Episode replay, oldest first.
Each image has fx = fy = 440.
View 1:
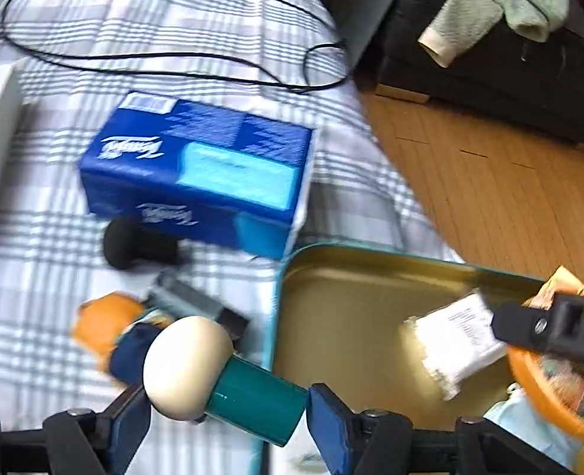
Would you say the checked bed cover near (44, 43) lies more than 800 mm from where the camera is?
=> No
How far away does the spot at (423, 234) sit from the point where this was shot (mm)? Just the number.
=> 425
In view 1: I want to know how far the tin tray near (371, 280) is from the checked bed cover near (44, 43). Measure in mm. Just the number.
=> 452
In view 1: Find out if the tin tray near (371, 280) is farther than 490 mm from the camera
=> No
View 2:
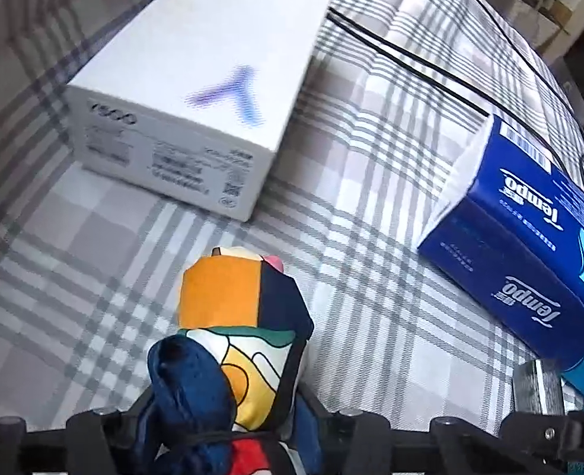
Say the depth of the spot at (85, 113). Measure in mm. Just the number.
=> 171
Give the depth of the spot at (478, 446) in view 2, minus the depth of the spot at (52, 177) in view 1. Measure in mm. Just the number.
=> -250
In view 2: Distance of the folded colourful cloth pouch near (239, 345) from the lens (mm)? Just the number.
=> 127
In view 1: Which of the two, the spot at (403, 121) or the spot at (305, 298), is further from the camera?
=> spot at (403, 121)
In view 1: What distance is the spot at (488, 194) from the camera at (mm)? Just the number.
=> 1029
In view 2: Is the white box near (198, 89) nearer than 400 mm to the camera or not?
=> Yes
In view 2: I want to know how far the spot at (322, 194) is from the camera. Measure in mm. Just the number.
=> 239
